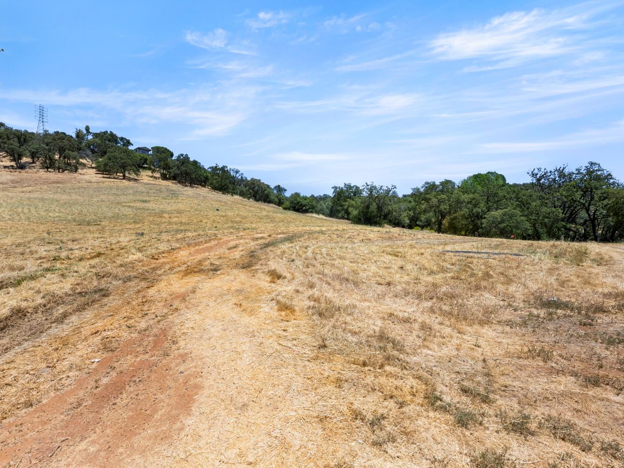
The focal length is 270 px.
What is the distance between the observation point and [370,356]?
21.1 ft

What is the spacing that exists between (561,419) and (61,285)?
14247 millimetres

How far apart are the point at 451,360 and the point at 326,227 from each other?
29.2 metres

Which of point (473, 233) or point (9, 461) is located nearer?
point (9, 461)

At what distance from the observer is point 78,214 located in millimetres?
31243

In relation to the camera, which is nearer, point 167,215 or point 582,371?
point 582,371

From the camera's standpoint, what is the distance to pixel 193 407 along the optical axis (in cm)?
476

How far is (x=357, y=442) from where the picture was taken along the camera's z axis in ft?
13.9

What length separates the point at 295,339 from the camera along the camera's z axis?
7.04 metres

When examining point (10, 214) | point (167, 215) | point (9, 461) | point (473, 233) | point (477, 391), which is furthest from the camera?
point (473, 233)

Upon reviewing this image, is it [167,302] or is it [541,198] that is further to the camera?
[541,198]

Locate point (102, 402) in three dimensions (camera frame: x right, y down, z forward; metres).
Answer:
(-3.88, 3.11, 4.82)

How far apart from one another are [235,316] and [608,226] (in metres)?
57.6

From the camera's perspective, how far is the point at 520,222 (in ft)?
126

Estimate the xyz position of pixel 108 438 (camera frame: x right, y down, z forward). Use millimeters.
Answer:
(-3230, 3233, 4124)

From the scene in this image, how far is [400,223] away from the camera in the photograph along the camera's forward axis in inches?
2719

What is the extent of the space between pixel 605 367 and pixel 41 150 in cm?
11275

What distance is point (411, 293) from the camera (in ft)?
35.4

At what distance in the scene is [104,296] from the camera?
9.30 metres

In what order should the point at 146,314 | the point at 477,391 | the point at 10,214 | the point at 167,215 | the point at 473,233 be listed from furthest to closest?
the point at 473,233, the point at 167,215, the point at 10,214, the point at 146,314, the point at 477,391

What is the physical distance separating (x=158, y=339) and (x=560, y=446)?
8.14 m

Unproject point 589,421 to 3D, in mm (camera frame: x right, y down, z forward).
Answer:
(4637, 3161, 4812)

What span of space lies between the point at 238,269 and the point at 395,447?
34.0 feet
